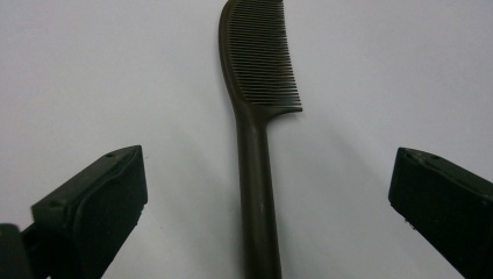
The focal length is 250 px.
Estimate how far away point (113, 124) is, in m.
0.159
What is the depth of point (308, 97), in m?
0.179
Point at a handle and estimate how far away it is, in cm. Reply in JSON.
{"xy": [262, 262], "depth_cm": 13.2}
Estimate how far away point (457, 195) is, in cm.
6.7
